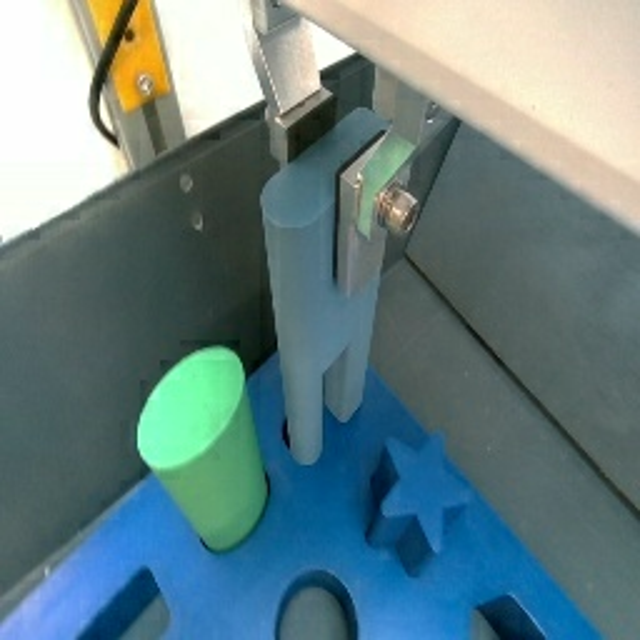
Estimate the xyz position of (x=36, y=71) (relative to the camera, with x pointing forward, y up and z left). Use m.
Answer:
(0.226, 0.109, 0.162)

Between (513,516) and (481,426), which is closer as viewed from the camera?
(513,516)

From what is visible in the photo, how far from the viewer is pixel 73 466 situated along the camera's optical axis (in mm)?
246

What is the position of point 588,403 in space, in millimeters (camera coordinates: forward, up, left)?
(287, -47, -205)

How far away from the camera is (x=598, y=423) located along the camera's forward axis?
0.284 meters

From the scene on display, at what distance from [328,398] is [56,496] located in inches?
7.07

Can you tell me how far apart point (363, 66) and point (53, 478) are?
284 millimetres

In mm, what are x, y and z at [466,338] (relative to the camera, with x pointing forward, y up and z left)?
(338, -12, -133)

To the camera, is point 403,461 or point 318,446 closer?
point 403,461

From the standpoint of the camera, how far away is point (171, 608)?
202mm

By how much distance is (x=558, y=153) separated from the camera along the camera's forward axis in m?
0.060

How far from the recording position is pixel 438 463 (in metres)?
0.187

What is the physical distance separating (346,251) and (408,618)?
15.5cm

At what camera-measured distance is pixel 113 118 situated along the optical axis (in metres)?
0.248

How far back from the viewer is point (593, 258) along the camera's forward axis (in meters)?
0.286

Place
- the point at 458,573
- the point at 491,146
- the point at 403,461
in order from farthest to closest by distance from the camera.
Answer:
the point at 491,146
the point at 458,573
the point at 403,461

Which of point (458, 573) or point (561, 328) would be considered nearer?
point (458, 573)

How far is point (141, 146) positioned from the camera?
0.848ft

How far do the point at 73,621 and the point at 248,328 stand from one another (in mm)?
165

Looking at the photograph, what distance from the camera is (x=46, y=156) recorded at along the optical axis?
0.250 metres

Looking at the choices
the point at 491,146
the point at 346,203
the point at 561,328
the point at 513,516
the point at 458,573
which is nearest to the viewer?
the point at 346,203

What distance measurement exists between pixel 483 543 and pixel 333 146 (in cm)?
18.5

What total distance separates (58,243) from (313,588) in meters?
0.207
